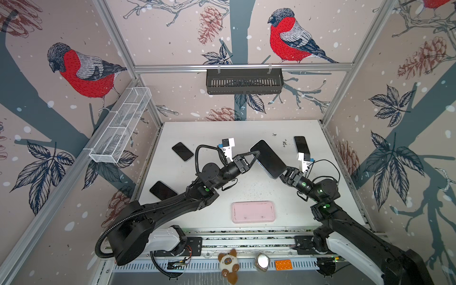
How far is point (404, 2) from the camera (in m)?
0.689
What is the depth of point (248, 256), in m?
0.731
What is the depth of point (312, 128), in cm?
122.8
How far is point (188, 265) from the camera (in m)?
0.706
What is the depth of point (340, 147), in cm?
109.8
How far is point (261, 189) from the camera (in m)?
0.922
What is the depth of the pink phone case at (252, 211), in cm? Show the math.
Physical span: about 20.5 cm
Opposite edges: (231, 212), (274, 210)
Span in pixels = sqrt((274 - 231)^2 + (212 - 210)^2) = 43 px
Focal length: about 170 px
Depth = focal length * physical span / span in pixels = 170 * 20.5 / 43 = 81.0 cm
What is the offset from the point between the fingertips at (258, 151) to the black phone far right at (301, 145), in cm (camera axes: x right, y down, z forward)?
34.5, 0.1, 45.6
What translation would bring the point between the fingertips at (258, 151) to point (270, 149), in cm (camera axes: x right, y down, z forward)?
4.5, -0.8, 0.3
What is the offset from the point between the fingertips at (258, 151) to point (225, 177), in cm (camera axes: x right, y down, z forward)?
-12.2, 9.1, -3.4
